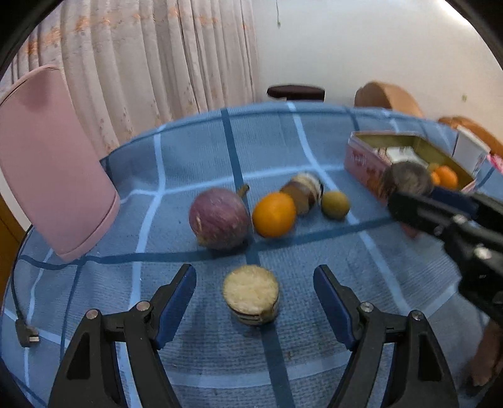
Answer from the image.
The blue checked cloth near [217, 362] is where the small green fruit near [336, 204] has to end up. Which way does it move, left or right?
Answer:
left
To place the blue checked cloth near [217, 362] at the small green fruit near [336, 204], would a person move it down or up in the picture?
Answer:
up
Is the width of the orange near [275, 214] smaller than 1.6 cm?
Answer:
nope
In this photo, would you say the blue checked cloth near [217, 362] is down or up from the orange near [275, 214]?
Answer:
down
